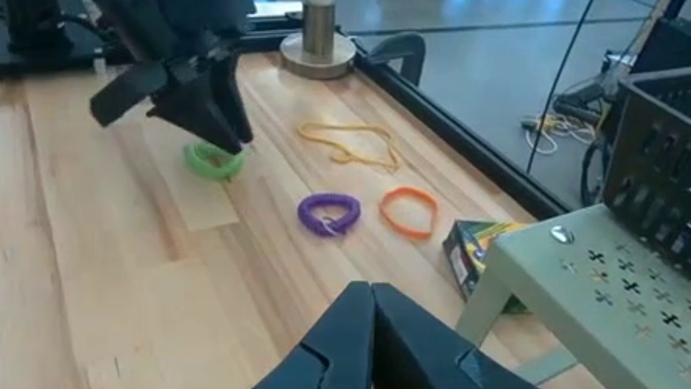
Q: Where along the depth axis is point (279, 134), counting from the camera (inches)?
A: 20.5 inches, roughly.
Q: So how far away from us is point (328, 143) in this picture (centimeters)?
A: The depth is 51.9 centimeters.
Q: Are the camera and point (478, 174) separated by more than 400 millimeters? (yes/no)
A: yes
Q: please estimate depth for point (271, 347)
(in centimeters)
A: Approximately 31.6 centimeters.
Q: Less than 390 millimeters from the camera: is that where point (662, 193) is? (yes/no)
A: yes
